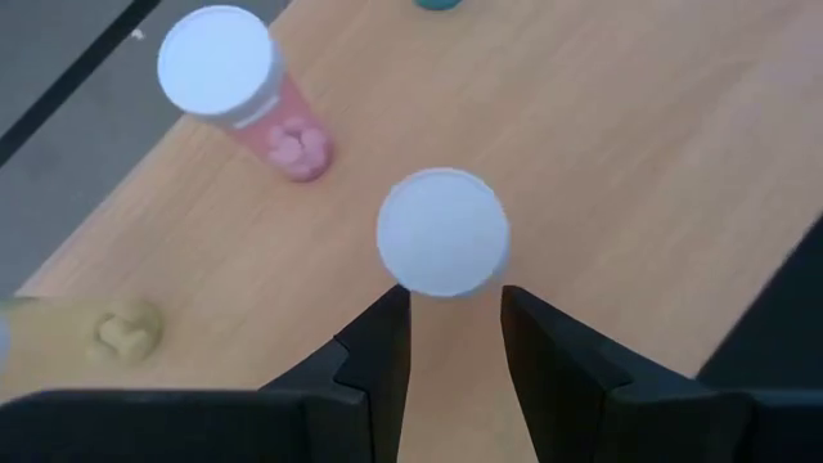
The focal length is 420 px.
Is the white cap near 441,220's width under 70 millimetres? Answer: Yes.
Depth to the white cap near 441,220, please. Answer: 95 millimetres.
